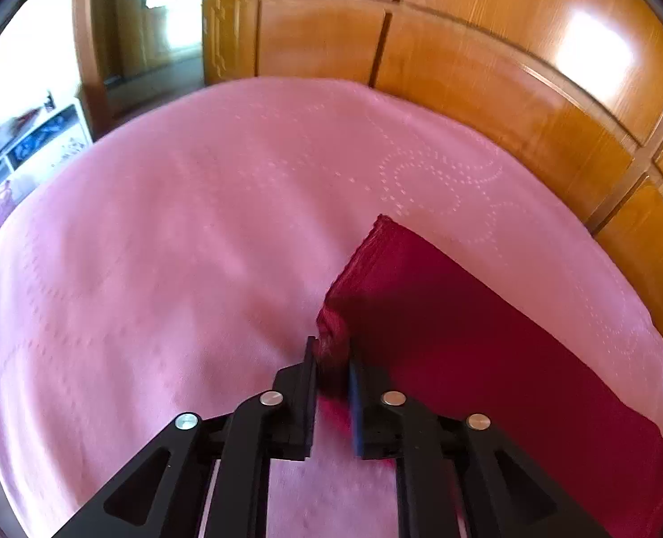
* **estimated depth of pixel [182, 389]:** 85 mm
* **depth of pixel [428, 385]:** 100 mm
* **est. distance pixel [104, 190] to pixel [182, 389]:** 141 mm
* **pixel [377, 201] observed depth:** 147 mm
